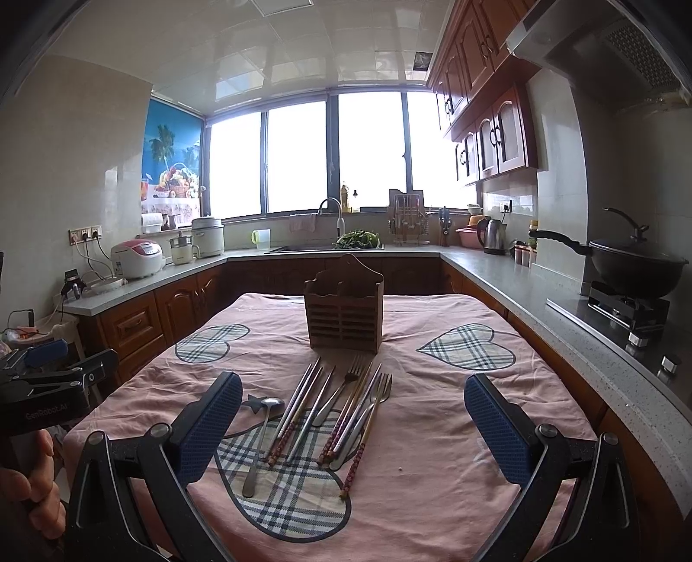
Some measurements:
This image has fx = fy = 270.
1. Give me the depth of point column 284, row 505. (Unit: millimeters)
197 mm.
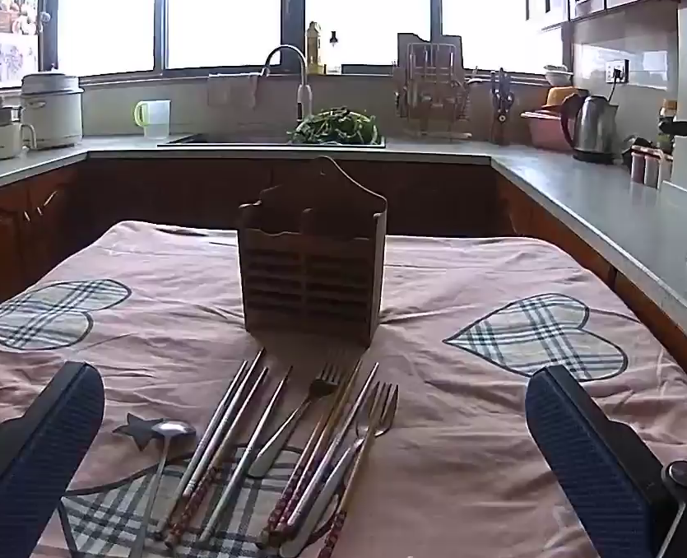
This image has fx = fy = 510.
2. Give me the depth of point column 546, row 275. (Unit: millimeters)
693 mm.
